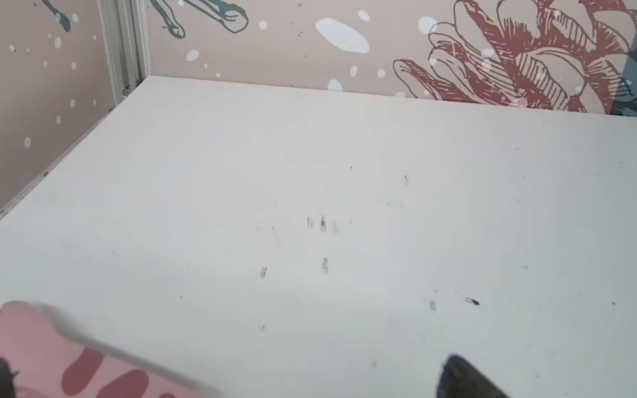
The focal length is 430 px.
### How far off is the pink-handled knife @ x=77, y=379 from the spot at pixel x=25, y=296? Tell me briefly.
It's about 9.7 centimetres.

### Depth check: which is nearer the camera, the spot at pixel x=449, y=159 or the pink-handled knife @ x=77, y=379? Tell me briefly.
It looks like the pink-handled knife @ x=77, y=379 is nearer.

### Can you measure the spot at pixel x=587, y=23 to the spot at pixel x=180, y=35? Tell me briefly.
Approximately 44.0 centimetres.

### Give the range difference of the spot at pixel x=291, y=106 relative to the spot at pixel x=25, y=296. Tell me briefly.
I'd say 21.5 centimetres.

